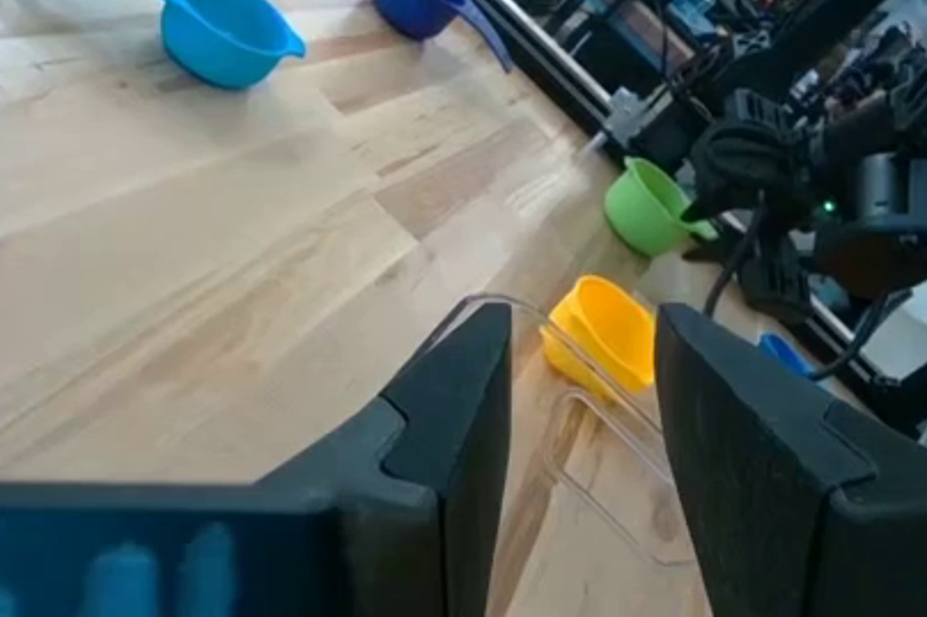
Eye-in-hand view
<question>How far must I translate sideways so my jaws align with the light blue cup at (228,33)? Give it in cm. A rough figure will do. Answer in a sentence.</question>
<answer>The left/right displacement of the light blue cup at (228,33) relative to the tool tip is 16 cm left.</answer>
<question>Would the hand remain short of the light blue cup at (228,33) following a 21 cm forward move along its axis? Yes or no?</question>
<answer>Yes.</answer>
